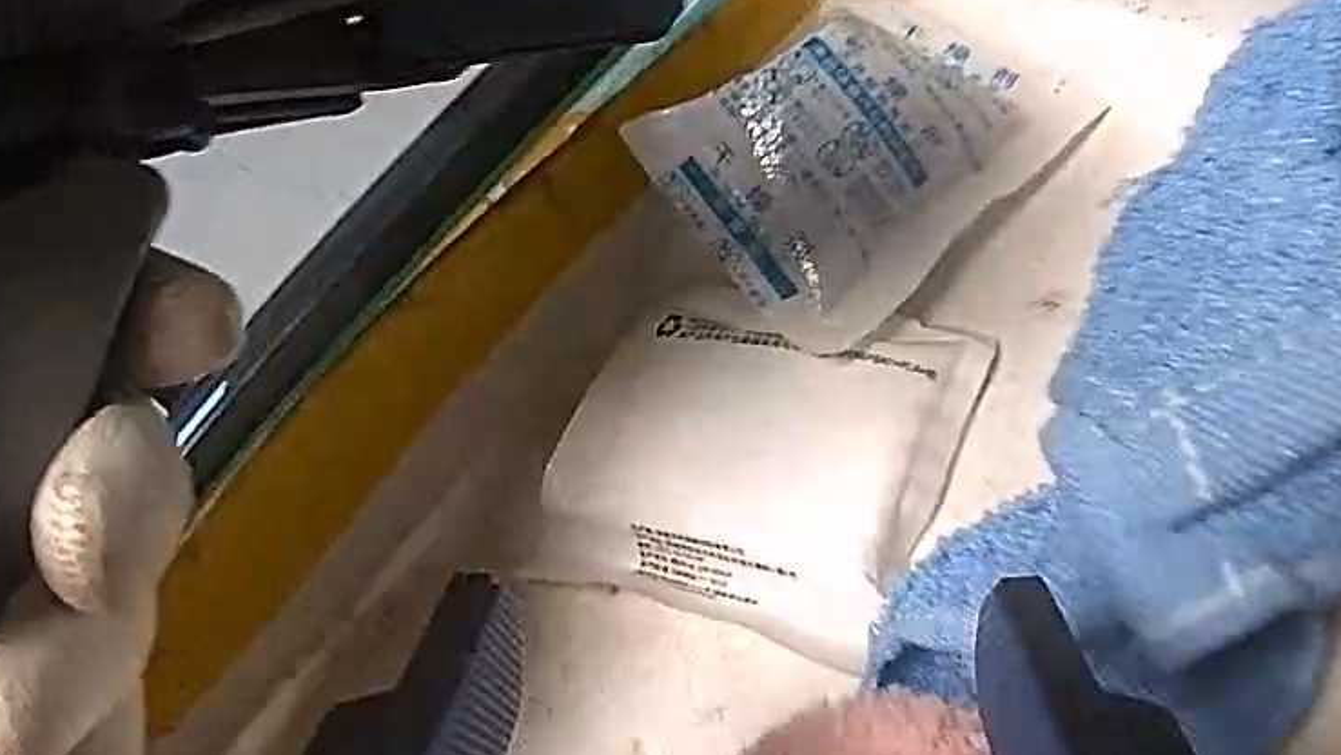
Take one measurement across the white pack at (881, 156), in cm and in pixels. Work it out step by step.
Real size ≈ 4.9 cm
Opposite edges: (782, 52), (959, 237)
Size in the image = √((959 - 782)² + (237 - 52)²) = 256 px
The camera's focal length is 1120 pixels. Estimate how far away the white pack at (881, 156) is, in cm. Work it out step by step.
Depth = focal length × real size / size in the image = 1120 × 4.9 / 256 = 21.4 cm
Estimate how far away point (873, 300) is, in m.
0.203
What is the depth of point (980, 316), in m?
0.201
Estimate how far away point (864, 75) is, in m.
0.211
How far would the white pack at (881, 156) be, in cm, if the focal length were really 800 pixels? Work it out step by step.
Depth = focal length × real size / size in the image = 800 × 4.9 / 256 = 15.3 cm
